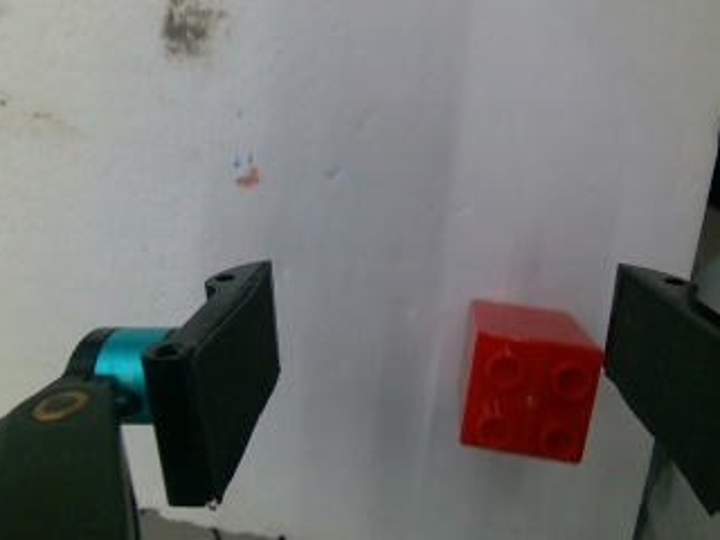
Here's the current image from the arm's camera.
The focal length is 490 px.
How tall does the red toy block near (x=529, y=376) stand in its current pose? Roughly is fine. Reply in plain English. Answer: I'd say 4cm.
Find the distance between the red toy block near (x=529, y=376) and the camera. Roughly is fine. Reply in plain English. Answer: 12cm, roughly.
